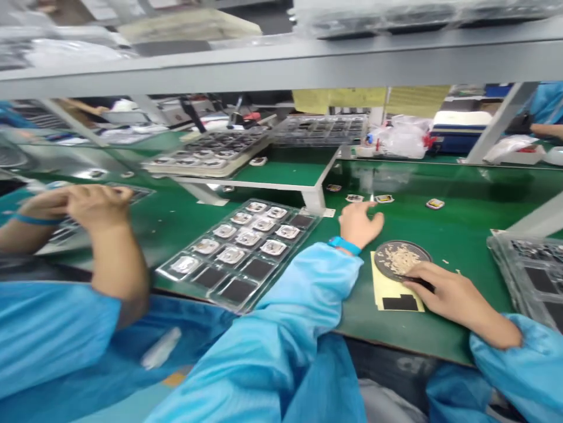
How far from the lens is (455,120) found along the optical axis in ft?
1.757

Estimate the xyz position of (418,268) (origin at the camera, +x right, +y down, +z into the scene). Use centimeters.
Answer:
(24.1, 13.7, 27.6)

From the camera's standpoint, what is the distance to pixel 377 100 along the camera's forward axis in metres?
0.500

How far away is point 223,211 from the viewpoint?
28.16 inches

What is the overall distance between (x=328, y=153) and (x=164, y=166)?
45.3cm

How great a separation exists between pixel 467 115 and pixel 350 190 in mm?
630

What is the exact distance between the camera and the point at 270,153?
611 mm

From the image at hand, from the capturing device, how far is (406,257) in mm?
331

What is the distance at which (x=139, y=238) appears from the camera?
2.098 feet

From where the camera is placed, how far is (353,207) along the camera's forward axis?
1.246ft

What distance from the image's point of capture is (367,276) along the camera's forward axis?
1.130 feet

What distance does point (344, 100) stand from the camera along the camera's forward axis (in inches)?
21.83

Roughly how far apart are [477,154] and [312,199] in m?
0.658

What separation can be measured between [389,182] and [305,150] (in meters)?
0.467

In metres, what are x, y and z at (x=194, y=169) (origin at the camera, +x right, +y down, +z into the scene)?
(-0.200, -0.136, 0.520)

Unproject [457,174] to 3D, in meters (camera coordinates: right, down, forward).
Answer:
(0.723, -0.211, 0.592)

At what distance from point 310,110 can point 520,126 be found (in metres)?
0.786
